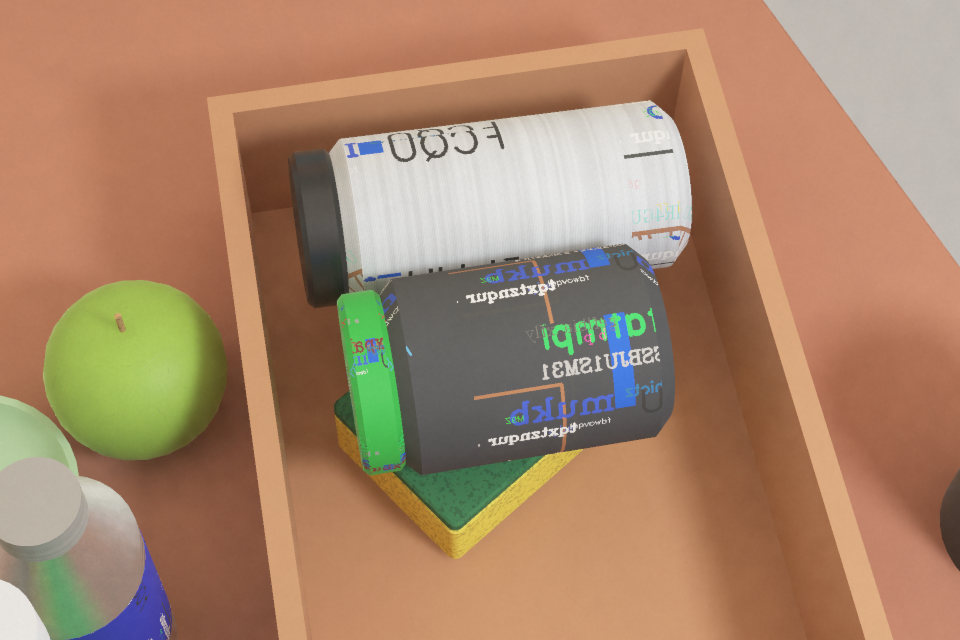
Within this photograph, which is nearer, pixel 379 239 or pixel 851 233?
pixel 379 239

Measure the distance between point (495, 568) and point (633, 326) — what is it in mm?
123

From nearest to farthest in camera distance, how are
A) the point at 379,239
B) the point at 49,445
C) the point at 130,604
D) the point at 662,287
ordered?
the point at 130,604, the point at 379,239, the point at 49,445, the point at 662,287

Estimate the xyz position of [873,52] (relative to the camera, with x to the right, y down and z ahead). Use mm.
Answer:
(358, -244, 1597)

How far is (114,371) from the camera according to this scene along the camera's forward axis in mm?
642

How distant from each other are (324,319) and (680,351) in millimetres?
146

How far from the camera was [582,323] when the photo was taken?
23.64 inches

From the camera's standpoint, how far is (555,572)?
668mm

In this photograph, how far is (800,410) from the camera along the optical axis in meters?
0.622

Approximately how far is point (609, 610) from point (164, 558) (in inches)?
6.73

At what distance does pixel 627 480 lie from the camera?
0.687m

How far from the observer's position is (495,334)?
0.598 meters

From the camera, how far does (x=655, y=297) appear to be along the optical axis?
0.608m

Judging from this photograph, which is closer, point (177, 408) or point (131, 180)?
point (177, 408)

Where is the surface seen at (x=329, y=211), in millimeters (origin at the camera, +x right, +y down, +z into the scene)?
(-54, -39, 631)

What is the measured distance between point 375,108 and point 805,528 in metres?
0.234

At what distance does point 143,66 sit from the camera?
0.787 metres

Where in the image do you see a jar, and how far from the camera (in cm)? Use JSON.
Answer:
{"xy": [489, 196], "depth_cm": 63.6}
